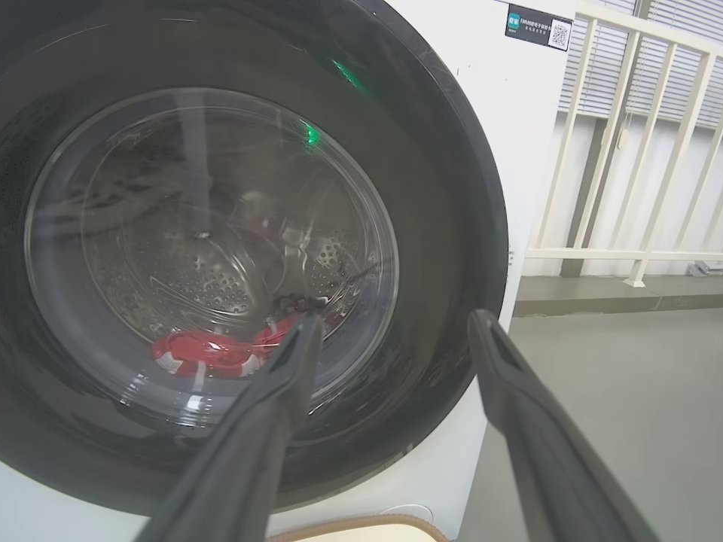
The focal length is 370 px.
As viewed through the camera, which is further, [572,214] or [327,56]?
[572,214]

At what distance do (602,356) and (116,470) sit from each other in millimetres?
1227

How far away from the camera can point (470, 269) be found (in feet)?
1.043

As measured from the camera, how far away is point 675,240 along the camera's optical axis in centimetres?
150.7

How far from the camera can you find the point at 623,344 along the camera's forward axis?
45.21 inches

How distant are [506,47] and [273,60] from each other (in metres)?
0.200

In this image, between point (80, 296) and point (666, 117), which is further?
point (666, 117)

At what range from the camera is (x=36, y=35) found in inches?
8.34

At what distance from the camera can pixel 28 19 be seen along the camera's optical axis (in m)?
0.206

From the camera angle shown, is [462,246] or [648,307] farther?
[648,307]

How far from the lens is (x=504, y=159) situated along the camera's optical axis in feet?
1.108

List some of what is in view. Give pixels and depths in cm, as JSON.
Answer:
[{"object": "white railing", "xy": [665, 150], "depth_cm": 134.0}, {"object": "clothes", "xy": [213, 350], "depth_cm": 42.6}, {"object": "door", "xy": [440, 226], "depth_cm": 30.6}]

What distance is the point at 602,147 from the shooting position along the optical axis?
1.338m

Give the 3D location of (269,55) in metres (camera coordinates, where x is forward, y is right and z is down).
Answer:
(0.245, -0.062, -0.145)

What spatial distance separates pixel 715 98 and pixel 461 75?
1669 mm

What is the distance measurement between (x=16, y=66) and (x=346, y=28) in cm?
20.0

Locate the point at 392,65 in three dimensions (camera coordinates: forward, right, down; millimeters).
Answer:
(246, 21, -142)

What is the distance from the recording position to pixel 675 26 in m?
1.116
